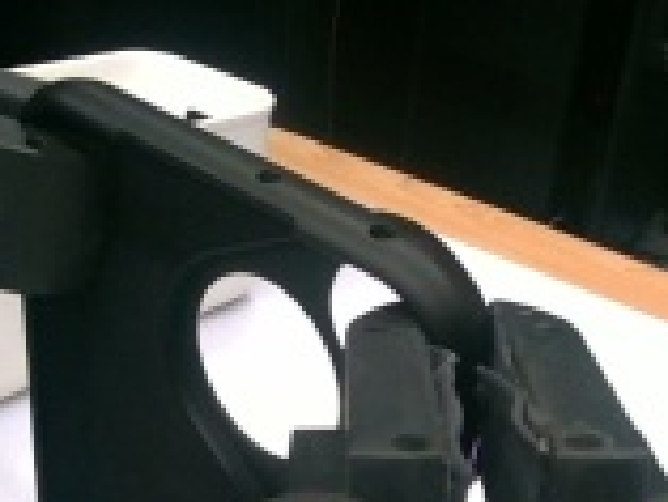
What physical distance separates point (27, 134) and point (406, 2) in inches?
56.86

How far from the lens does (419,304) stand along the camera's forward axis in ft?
0.359

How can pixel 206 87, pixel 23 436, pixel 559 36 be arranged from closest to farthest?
1. pixel 23 436
2. pixel 206 87
3. pixel 559 36

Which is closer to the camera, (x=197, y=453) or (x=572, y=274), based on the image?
(x=197, y=453)

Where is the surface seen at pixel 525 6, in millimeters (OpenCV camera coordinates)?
(311, -393, 1514)

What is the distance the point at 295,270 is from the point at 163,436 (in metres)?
0.036

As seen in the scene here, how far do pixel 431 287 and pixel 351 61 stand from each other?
1.462 metres

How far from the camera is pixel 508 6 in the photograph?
4.990ft

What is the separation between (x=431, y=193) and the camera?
601 millimetres

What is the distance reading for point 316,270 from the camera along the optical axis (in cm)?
13.2

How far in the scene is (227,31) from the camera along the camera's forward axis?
1.546m

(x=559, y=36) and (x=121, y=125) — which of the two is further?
(x=559, y=36)

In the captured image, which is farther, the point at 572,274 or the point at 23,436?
the point at 572,274

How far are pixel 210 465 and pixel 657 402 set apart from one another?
286 mm

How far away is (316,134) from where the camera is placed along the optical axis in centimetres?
156.8

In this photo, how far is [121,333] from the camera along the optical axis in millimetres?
142

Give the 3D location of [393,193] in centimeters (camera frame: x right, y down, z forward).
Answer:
(3.9, -3.6, 59.2)

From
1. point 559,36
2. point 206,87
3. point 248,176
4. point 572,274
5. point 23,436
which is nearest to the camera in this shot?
point 248,176

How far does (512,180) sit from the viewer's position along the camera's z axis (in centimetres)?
165.8

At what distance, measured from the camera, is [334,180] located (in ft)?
1.970

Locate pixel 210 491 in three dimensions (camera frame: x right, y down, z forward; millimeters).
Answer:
(-19, 38, 144)

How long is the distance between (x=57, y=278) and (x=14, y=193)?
0.014 metres

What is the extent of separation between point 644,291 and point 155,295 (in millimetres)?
417
